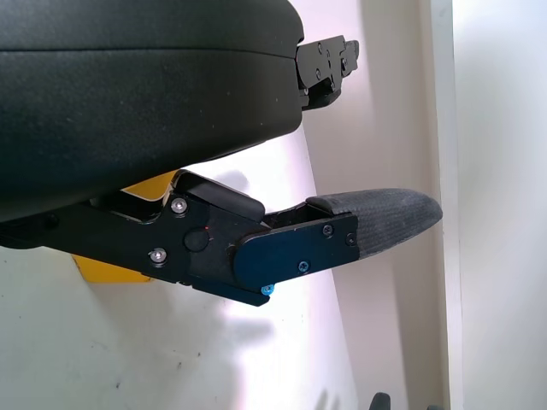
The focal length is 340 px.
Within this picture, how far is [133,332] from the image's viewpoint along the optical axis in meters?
0.223

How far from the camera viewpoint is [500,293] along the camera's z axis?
0.756 meters

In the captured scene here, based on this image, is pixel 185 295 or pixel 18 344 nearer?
pixel 18 344

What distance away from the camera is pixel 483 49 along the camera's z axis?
56.6cm

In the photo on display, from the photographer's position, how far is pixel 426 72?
600 mm

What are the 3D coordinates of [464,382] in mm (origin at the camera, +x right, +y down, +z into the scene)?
(508, 479, 880)

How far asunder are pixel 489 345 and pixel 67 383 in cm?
94.7

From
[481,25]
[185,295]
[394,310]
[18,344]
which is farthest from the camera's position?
[394,310]

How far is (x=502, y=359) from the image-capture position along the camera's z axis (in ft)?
2.725

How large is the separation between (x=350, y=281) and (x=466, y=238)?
0.269m

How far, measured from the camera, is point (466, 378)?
87.5cm

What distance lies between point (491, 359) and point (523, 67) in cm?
69.1

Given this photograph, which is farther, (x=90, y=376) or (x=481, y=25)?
(x=481, y=25)

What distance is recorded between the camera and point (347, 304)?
0.838 m

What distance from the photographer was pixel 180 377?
0.261 metres

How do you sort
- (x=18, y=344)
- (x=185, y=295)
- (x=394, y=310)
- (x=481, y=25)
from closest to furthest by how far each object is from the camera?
(x=18, y=344), (x=185, y=295), (x=481, y=25), (x=394, y=310)

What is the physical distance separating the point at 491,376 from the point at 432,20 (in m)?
0.866

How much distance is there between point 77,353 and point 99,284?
0.039 metres

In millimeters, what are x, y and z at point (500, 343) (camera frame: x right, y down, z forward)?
(557, 348, 813)

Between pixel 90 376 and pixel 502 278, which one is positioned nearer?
pixel 90 376

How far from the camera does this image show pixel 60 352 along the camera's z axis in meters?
0.176

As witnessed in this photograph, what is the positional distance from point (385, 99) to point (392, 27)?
0.403 feet

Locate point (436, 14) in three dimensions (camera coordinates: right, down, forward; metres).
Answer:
(0.267, -0.307, 0.542)
